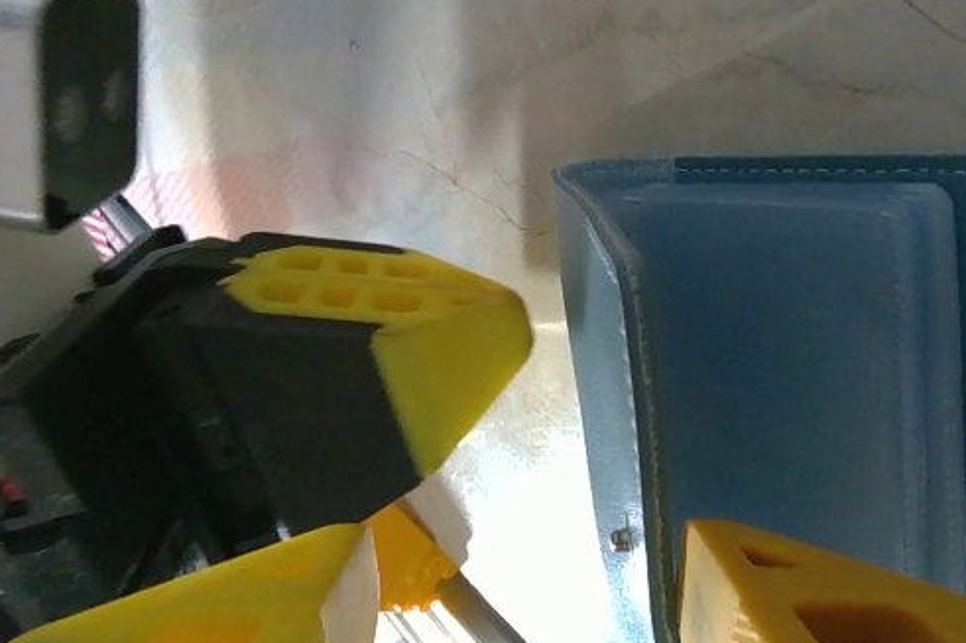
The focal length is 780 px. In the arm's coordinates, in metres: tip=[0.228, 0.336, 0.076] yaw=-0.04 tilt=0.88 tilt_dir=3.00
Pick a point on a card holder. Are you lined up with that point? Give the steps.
Card holder: at (780, 333)
Where the gripper would land if it went straight down: (755, 424)
Offset right in the image: about 0.000 m
Offset up in the image: about 0.015 m
Image right, in the arm's axes = (cos(yaw), sin(yaw)) = (cos(-0.04), sin(-0.04)) = (0.999, -0.040)
Image up, in the arm's axes = (-sin(yaw), cos(yaw)) = (0.040, 0.999)
Move = offset right * image right + offset up * image up = 0.000 * (0.999, -0.040) + 0.015 * (0.040, 0.999) = (0.001, 0.015) m
New position = tip + move = (0.228, 0.336) + (0.001, 0.015) = (0.229, 0.351) m
Distance to move = sqrt(0.001^2 + 0.015^2) = 0.015 m
Lined up (within 0.02 m)? 0.015 < 0.02, so yes
